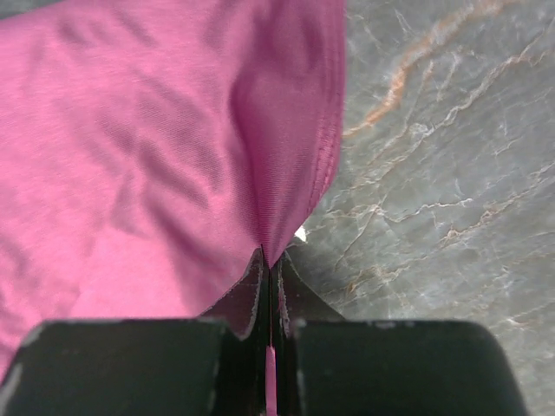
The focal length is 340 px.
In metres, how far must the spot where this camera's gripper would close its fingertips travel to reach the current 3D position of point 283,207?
0.029

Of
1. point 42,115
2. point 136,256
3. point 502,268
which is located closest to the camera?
point 42,115

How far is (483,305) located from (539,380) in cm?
10.5

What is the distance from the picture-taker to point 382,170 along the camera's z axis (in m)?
0.184

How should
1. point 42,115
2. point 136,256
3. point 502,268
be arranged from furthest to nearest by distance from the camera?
1. point 502,268
2. point 136,256
3. point 42,115

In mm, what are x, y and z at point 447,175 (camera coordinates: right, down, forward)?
(97, -19, 190)

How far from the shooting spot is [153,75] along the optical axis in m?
0.156

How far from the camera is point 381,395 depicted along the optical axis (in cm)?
2.9

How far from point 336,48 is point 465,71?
0.069 m

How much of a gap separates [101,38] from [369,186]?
148mm

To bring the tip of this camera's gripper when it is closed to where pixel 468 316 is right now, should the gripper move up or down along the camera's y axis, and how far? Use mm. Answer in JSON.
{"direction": "down", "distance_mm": 54}

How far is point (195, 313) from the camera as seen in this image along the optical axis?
0.643 ft

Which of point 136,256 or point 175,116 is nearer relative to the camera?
point 175,116

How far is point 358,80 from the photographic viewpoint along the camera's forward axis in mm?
165

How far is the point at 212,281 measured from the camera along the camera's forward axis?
192 millimetres

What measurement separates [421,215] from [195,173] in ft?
0.426

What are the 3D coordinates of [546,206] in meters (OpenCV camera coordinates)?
(0.167, -0.001, 0.206)

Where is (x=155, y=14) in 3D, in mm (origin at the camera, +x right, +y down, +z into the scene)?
(-52, -85, 146)

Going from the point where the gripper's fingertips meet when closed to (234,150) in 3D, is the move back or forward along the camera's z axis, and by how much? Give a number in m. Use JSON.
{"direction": "forward", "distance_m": 0.020}

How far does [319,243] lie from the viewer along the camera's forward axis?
0.196 metres

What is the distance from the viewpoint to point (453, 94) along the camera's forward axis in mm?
174

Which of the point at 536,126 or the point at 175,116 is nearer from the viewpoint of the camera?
the point at 175,116

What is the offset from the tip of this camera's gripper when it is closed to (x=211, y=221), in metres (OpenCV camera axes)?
(-0.032, -0.014, 0.031)

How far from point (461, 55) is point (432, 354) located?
18.1 cm

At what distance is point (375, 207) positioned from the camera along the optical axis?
0.630ft

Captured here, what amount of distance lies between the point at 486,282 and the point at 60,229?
0.260 m

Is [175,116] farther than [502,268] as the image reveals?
No
